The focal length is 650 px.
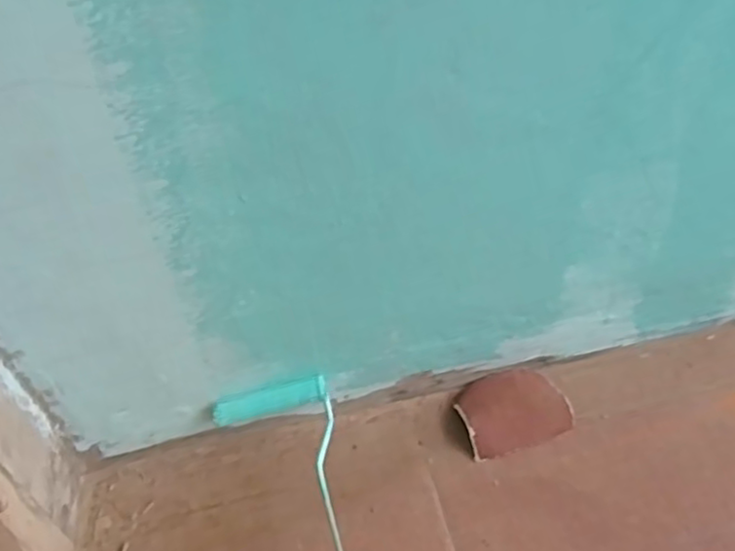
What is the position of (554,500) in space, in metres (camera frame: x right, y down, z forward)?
(0.180, 0.217, 0.628)

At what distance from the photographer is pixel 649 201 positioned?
0.594 meters

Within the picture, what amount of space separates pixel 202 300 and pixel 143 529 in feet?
0.810

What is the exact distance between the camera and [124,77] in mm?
425

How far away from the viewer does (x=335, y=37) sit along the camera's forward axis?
0.442 meters

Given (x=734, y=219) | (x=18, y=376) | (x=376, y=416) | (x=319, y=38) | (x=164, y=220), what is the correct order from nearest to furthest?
(x=319, y=38), (x=164, y=220), (x=18, y=376), (x=734, y=219), (x=376, y=416)

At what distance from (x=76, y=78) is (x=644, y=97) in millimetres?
417

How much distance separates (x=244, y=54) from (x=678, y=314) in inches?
21.31

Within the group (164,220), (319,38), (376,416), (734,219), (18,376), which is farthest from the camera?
(376,416)

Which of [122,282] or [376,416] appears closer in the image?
[122,282]

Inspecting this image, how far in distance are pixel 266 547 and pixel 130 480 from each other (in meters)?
0.165

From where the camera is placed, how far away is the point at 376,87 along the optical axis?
47.0cm

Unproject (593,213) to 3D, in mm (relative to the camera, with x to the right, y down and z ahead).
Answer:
(204, -56, 590)

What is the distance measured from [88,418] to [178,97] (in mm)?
344

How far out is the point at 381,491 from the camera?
65.3cm

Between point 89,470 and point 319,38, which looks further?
point 89,470

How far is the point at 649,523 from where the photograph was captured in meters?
0.602

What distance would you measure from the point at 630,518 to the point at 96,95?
22.57 inches

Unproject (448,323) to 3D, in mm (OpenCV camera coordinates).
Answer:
(80, 48, 650)

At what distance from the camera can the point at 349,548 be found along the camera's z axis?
61.1cm

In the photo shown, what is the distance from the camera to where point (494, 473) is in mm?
652

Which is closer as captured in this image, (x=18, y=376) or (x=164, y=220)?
(x=164, y=220)

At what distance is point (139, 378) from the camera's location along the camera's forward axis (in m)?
0.615
